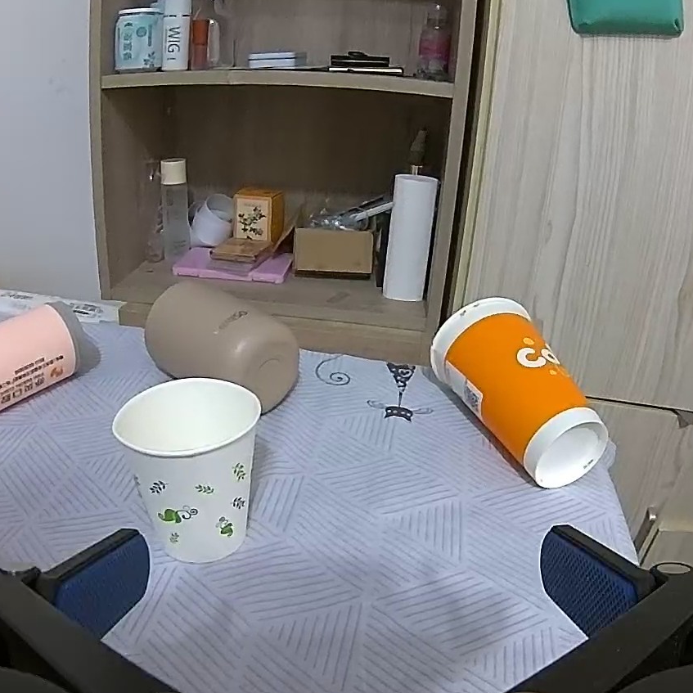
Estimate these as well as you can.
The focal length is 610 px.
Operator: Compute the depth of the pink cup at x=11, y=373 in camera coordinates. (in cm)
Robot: 39.2
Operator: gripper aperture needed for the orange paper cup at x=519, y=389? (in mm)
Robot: 68
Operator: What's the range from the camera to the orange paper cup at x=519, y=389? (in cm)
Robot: 39.1
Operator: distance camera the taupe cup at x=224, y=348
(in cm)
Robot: 39.7
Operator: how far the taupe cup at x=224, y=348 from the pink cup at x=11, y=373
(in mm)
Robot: 161
